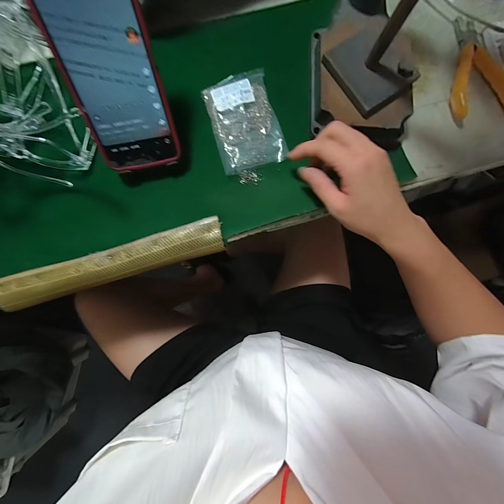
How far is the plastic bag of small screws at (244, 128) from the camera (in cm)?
28.2
